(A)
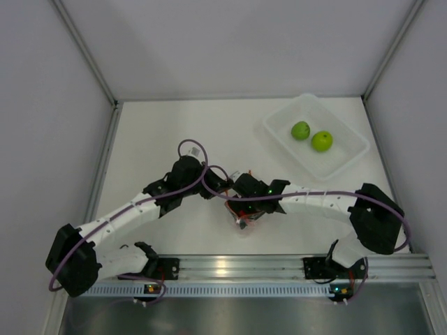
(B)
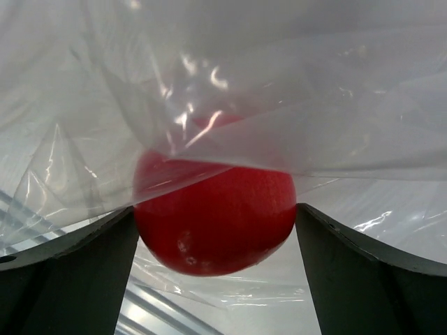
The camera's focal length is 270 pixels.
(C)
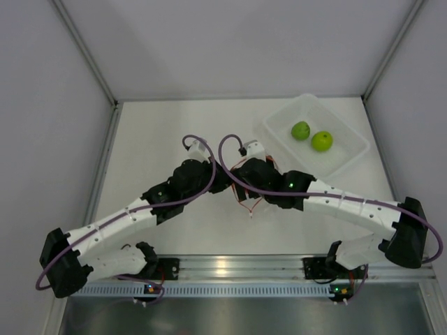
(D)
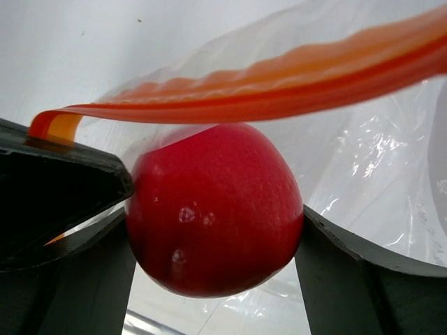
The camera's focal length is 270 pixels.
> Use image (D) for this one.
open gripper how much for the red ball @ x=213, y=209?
The red ball @ x=213, y=209 is roughly 7.3 cm across.
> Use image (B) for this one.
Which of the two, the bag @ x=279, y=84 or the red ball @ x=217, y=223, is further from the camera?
Depth comparison of the bag @ x=279, y=84 and the red ball @ x=217, y=223: the farther is the bag.
